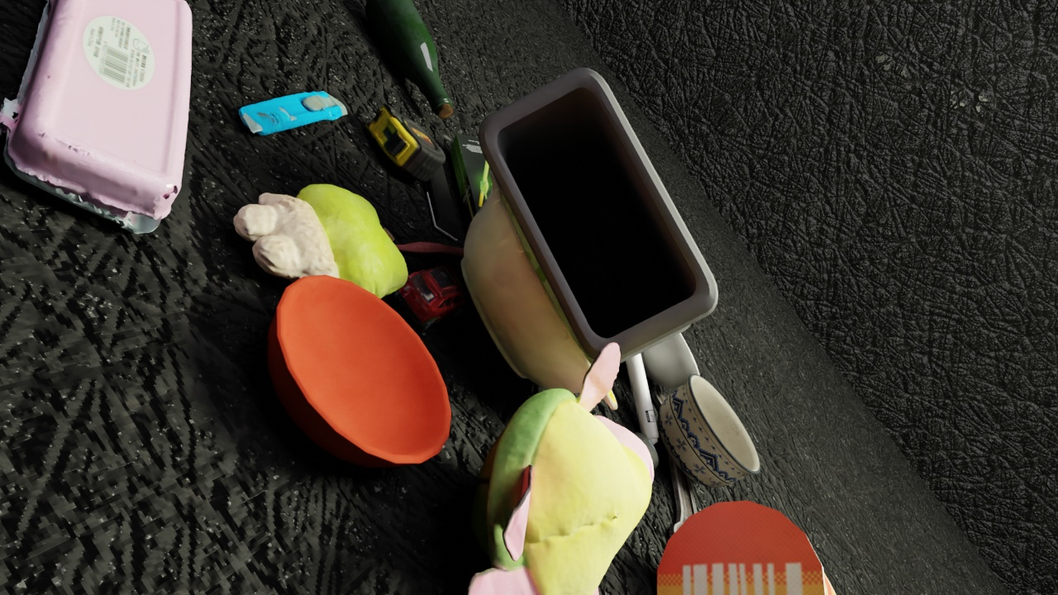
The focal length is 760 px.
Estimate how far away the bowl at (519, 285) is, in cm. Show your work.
Edges: (480, 208), (578, 392)
Physical span ≈ 17.0 cm
Apparent span = √((578 − 480)² + (392 − 208)²) = 208 px
Depth = focal length × physical span ÷ apparent span = 760 × 17.0 ÷ 208 = 62.1 cm
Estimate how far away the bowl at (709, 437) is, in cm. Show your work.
Edges: (675, 388), (733, 483)
Physical span ≈ 11.3 cm
Apparent span = √((733 − 675)² + (483 − 388)²) = 111 px
Depth = focal length × physical span ÷ apparent span = 760 × 11.3 ÷ 111 = 77.4 cm
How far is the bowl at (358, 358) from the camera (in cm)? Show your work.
Edges: (351, 282), (352, 463)
Physical span ≈ 10.1 cm
Apparent span = √((352 − 351)² + (463 − 282)²) = 181 px
Depth = focal length × physical span ÷ apparent span = 760 × 10.1 ÷ 181 = 42.4 cm
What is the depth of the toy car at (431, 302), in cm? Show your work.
Edges: (405, 307), (457, 272)
Physical span ≈ 4.7 cm
Apparent span = √((457 − 405)² + (307 − 272)²) = 63 px
Depth = focal length × physical span ÷ apparent span = 760 × 4.7 ÷ 63 = 56.7 cm
